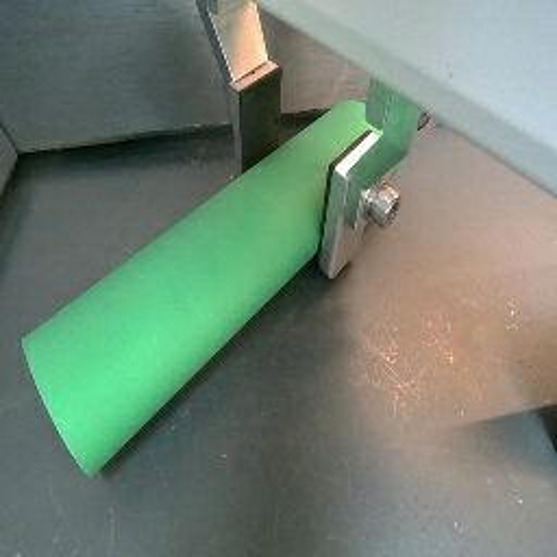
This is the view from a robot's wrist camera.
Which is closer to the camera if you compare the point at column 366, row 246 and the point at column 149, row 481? the point at column 149, row 481
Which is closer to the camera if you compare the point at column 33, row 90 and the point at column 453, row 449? the point at column 453, row 449
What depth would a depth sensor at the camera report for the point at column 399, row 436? 11.0cm
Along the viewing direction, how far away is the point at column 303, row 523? 9.8cm
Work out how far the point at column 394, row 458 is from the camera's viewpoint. 10.7cm
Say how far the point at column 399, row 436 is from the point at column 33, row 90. 21.2cm
